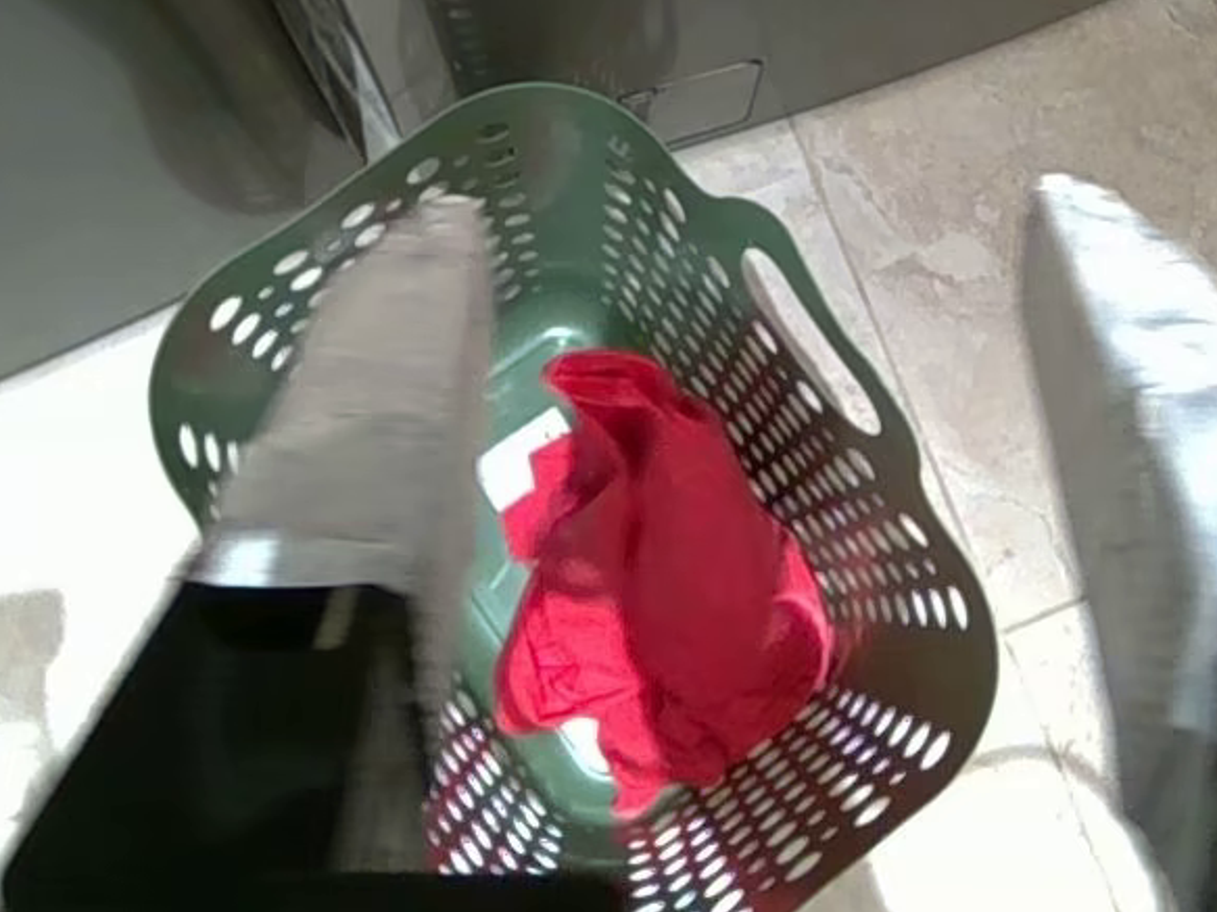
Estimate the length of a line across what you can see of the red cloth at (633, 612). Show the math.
True size ≈ 21.7 cm
Edge pixels: (536, 455), (728, 766)
Size in the image = √((728 - 536)² + (766 - 455)²) = 365 px
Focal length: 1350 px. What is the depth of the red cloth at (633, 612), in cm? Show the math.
Distance from the camera = focal length · true size / size in the image = 1350 · 21.7 / 365 = 80.3 cm
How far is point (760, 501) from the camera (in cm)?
84.7
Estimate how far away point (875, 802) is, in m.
0.607
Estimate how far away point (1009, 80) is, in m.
0.978
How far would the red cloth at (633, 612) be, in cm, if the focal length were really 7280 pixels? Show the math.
Distance from the camera = focal length · true size / size in the image = 7280 · 21.7 / 365 = 432.8 cm
